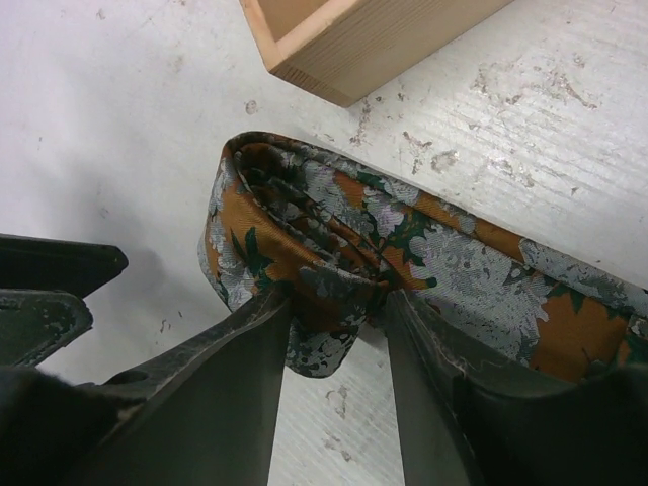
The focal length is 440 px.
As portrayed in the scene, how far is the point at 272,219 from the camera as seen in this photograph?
15.4cm

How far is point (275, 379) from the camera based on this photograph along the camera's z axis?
12.5cm

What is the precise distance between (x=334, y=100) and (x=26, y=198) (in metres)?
0.263

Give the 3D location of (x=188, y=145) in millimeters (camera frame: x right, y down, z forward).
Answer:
(-72, -52, 237)

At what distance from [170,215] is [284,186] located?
0.309 ft

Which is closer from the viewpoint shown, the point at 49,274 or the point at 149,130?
the point at 49,274

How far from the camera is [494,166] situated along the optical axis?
15.7 cm

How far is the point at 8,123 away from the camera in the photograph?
1.093 ft

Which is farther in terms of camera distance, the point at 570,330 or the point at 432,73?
the point at 432,73

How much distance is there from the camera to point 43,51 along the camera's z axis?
12.04 inches

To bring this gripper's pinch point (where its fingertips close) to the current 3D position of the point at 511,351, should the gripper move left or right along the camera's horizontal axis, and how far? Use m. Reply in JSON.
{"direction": "right", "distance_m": 0.058}

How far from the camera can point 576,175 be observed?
143 millimetres

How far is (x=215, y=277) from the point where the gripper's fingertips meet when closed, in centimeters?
5.1

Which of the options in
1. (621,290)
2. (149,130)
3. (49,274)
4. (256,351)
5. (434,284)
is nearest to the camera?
(256,351)

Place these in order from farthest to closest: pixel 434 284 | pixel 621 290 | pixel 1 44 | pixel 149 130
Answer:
pixel 1 44 > pixel 149 130 > pixel 434 284 > pixel 621 290

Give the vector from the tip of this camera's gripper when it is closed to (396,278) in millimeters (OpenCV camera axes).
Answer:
(23, -4, 16)

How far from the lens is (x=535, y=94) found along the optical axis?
0.149 m

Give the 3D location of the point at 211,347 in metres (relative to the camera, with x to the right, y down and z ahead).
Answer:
(-0.023, 0.021, 0.090)

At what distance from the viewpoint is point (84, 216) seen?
0.288m

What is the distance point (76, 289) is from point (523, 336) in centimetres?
21.0

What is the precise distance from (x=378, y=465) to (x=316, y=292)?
93 mm

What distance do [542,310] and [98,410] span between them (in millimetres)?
134

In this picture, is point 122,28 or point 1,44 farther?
point 1,44

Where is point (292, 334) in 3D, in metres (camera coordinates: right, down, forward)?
(-0.011, 0.031, 0.152)

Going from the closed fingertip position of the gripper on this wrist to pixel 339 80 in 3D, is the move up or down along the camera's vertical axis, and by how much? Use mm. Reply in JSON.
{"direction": "up", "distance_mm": 78}

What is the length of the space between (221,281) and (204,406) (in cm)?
10.5

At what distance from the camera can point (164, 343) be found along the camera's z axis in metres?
0.253
